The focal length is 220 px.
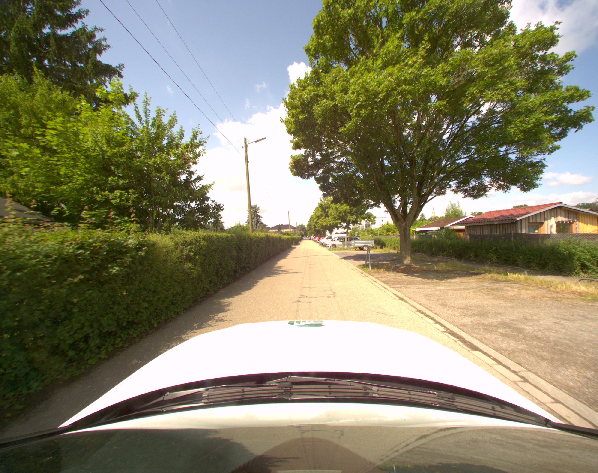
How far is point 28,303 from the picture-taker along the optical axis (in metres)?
2.29

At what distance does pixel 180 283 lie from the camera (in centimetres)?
459

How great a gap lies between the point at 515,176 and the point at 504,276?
4.31 metres

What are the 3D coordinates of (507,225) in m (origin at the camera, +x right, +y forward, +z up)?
(12.06, 13.22, 0.55)

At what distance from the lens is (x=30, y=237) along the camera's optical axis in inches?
99.5

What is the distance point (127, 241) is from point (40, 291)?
3.80ft

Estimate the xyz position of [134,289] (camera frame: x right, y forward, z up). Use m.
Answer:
(-2.66, 3.52, -0.84)

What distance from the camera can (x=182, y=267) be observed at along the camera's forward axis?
4.73 meters

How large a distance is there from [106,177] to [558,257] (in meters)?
15.6

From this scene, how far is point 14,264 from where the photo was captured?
86.2 inches

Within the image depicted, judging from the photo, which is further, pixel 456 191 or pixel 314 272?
pixel 456 191

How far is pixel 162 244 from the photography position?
4.23m

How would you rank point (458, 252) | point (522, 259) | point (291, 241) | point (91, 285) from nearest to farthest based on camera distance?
point (91, 285), point (522, 259), point (458, 252), point (291, 241)

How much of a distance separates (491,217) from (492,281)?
33.0ft

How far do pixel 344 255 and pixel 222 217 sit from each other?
449 inches

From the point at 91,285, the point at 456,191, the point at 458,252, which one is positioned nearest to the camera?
the point at 91,285

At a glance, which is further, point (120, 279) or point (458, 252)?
point (458, 252)

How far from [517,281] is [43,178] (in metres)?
13.7

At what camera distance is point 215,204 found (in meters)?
8.12

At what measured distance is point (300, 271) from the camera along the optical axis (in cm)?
979

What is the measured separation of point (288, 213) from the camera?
166ft

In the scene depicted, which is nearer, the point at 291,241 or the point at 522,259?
the point at 522,259

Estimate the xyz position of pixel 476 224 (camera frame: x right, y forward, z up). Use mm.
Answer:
(11658, 15028, 724)
